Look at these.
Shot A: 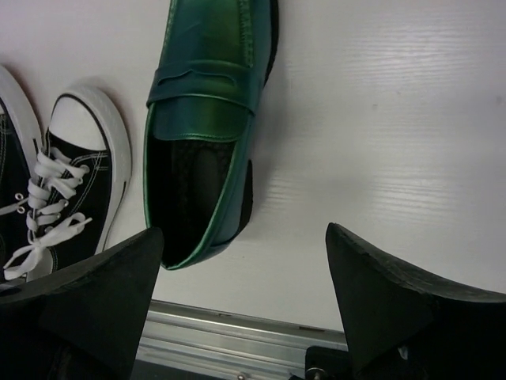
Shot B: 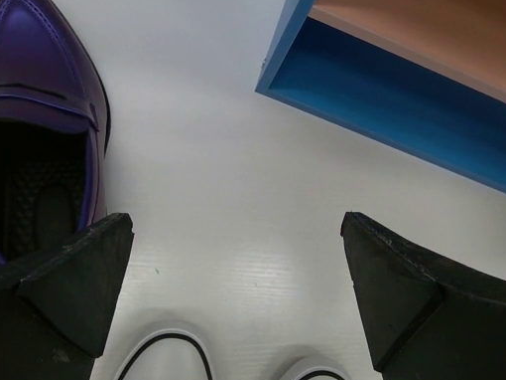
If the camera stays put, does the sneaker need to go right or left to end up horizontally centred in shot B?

Right.

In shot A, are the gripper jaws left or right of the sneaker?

Right.

